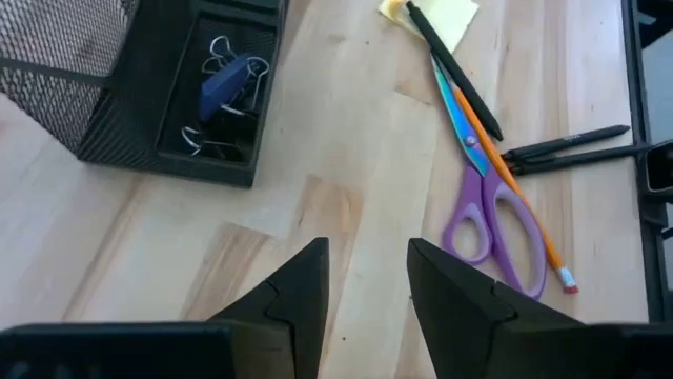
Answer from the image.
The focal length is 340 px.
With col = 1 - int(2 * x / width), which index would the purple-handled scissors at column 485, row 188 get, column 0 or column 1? column 0
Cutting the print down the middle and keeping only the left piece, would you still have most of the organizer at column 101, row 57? yes
